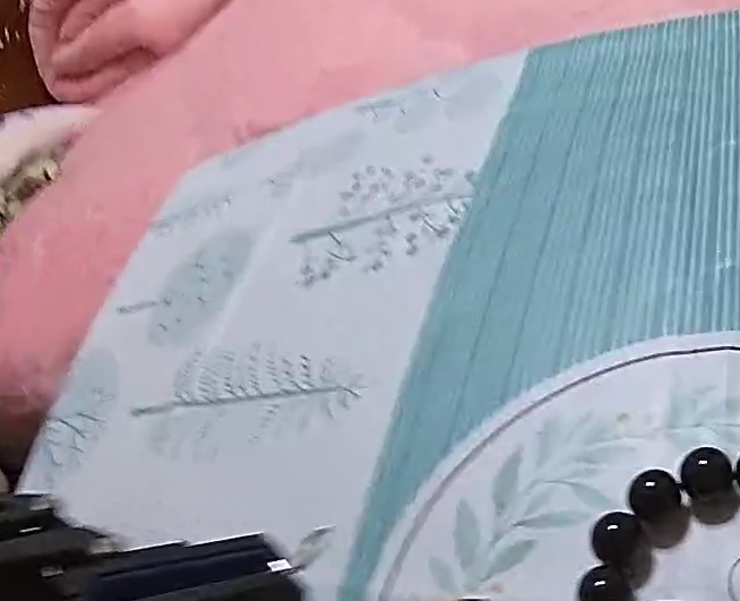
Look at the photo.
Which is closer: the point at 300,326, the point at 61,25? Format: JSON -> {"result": "point at 300,326"}
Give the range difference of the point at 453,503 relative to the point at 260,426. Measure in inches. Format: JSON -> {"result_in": -3}
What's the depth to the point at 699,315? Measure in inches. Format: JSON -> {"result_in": 8}
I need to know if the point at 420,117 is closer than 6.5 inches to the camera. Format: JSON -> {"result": false}
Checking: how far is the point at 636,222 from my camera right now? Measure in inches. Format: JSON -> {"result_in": 10}
